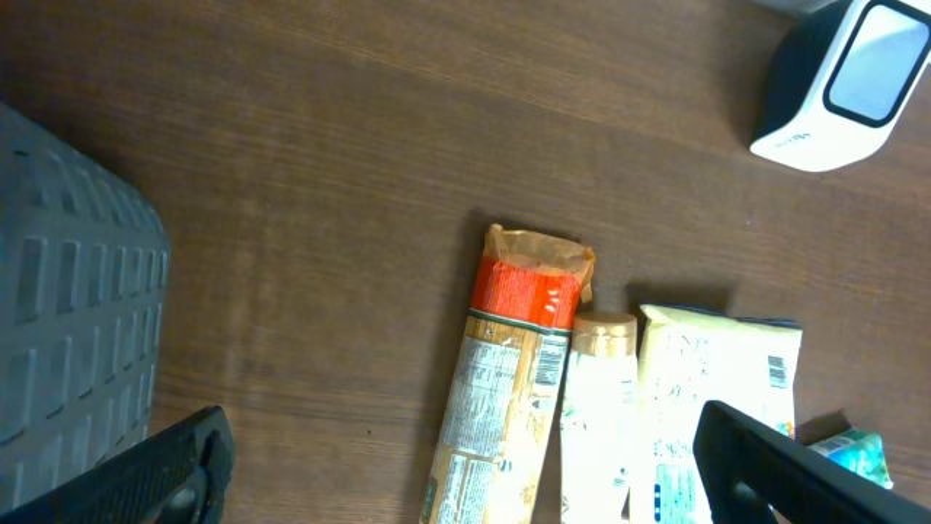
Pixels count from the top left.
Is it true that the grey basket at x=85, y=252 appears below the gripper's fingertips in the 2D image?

No.

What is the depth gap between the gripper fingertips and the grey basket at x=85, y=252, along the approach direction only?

98 millimeters.

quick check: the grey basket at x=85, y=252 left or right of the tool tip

Left.

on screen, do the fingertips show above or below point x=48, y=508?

Above.

